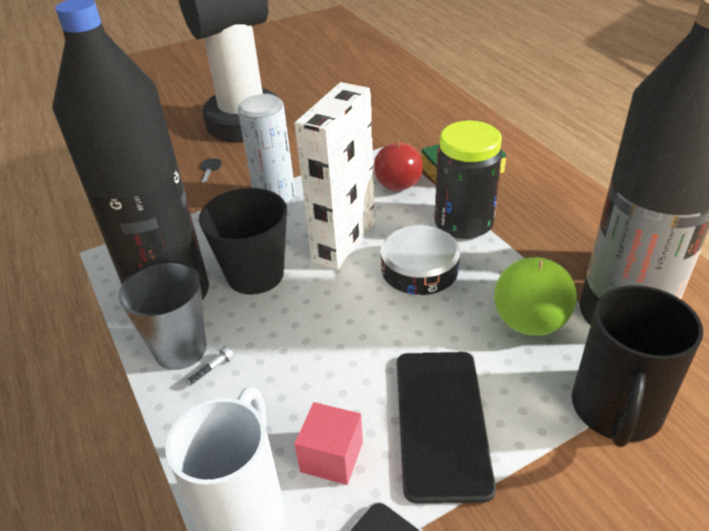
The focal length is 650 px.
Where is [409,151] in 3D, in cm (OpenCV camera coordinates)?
(6.9, -14.1, 80.4)

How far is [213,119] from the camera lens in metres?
0.94

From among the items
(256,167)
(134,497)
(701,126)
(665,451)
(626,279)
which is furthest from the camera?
(134,497)

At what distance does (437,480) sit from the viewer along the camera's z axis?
0.52 metres

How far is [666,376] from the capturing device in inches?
19.27

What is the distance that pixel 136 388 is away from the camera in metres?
0.61

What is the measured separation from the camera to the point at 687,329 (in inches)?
20.38

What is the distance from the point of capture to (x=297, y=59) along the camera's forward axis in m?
1.16

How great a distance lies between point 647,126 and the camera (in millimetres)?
498

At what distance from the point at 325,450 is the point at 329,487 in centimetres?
4.3

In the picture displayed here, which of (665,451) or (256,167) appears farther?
(256,167)

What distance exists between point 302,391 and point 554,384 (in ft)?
0.76

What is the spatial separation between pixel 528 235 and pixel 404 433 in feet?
1.04

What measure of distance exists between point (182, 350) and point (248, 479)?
20.9 cm

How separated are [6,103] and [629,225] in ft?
8.28

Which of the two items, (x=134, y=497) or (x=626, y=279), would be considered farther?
(x=134, y=497)

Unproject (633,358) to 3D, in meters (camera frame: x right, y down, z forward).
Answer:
(0.208, 0.070, 0.484)

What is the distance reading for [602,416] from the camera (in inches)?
21.25

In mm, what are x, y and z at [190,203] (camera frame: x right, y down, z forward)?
(-213, -81, 843)

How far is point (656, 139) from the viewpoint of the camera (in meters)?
0.50

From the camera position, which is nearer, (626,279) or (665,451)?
(665,451)

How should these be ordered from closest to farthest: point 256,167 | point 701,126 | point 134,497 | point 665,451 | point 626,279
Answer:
point 701,126 < point 665,451 < point 626,279 < point 256,167 < point 134,497

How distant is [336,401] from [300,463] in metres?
0.08
